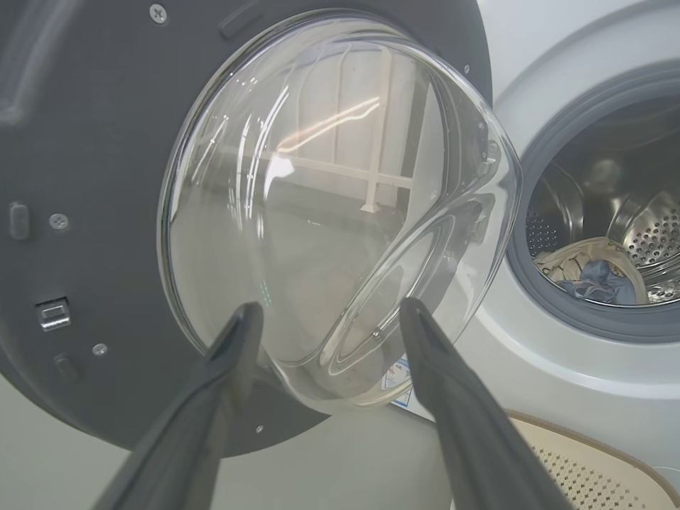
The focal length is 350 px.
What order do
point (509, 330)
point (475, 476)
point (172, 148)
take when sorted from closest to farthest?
point (475, 476), point (172, 148), point (509, 330)

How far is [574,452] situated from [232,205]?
0.591m

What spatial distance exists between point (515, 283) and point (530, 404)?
196mm

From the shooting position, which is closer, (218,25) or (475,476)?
(475,476)

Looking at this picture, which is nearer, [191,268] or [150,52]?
[150,52]

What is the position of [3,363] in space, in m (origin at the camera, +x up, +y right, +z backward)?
(-0.053, -0.164, -0.162)

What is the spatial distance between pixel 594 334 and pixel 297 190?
47.8 centimetres

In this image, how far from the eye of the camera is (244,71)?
178 millimetres

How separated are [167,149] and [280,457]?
22.05 inches

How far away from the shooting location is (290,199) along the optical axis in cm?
19.9

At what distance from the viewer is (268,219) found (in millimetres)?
200

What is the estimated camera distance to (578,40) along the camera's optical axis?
340mm

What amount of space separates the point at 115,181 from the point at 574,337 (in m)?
0.555

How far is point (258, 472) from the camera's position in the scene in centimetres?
54.9

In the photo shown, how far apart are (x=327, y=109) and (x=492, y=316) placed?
43.1cm

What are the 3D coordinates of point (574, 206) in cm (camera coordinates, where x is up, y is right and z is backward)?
(10.1, 48.9, -70.5)

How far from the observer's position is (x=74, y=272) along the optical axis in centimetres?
16.4

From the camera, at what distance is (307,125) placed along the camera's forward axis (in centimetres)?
19.6

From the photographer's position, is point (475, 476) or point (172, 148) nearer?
point (475, 476)

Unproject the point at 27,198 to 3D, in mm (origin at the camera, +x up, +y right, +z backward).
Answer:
(24, -132, -141)

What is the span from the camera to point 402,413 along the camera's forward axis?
0.668 m

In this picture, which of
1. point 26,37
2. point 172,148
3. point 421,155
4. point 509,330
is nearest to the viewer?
point 26,37

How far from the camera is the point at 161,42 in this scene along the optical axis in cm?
14.8
